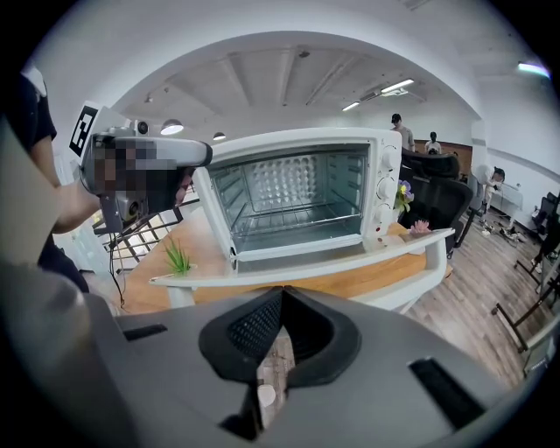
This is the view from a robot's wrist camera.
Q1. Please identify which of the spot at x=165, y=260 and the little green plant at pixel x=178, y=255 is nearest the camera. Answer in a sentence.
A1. The little green plant at pixel x=178, y=255 sits closer.

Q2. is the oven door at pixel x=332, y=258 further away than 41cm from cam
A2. No

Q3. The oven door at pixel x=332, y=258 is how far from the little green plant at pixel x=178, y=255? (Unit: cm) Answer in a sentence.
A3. The distance is about 34.9cm.

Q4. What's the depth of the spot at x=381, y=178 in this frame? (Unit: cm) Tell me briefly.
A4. Estimated at 22.9cm.

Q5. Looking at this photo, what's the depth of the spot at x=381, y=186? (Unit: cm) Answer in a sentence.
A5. The depth is 23.6cm.

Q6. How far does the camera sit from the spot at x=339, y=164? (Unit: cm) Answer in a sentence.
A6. The camera is 35.4cm from the spot at x=339, y=164.

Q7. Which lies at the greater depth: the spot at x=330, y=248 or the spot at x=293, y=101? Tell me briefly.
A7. The spot at x=293, y=101, by depth.

